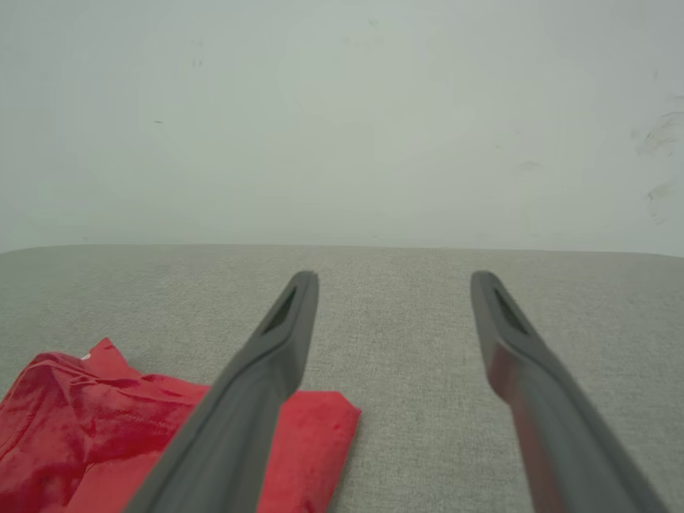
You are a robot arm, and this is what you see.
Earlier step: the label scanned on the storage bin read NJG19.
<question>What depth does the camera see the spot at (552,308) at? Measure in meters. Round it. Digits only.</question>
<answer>0.34</answer>
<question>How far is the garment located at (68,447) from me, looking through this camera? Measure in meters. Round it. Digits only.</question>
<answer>0.24</answer>
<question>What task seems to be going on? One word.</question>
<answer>Folding</answer>
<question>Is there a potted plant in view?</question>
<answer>No, there isn't one.</answer>
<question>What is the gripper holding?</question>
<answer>The gripper is open and doesn't appear to be holding anything.</answer>
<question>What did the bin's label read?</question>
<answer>The bin's label read NJG19.</answer>
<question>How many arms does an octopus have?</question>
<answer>Eight arms</answer>
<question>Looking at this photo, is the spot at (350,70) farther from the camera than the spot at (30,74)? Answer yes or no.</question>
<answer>No</answer>
